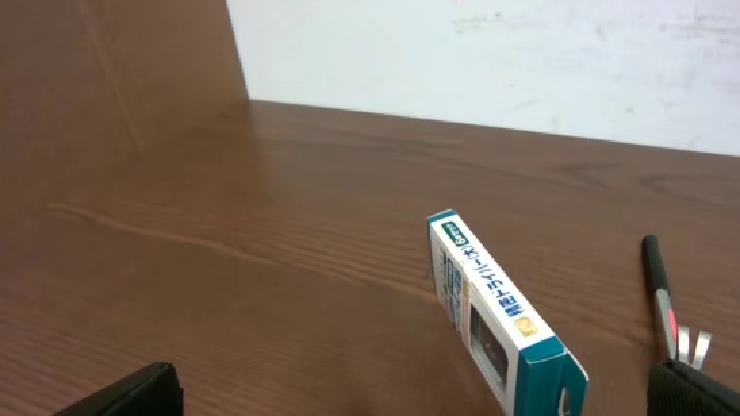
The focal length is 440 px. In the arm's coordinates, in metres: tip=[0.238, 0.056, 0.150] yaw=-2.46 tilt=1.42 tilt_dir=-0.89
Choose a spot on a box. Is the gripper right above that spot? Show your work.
Box: at (530, 369)
Spot straight below the gripper: below the picture
Gap right in the picture ≈ 0.047 m
Gap up in the picture ≈ 0.072 m
Picture right, in the arm's axes = (cos(yaw), sin(yaw)) = (cos(-2.46), sin(-2.46)) = (-0.777, -0.630)
Picture up, in the arm's axes = (-sin(yaw), cos(yaw)) = (0.630, -0.777)
Move = gap right × picture right + gap up × picture up = 0.047 × (-0.777, -0.630) + 0.072 × (0.630, -0.777) = (0.009, -0.086) m
New position = tip + move = (0.238, 0.056) + (0.009, -0.086) = (0.247, -0.030) m
Length of the move = √(0.009² + (-0.086)²) = 0.086 m
Lined up (within 0.02 m)? 0.086 ≥ 0.02, so no
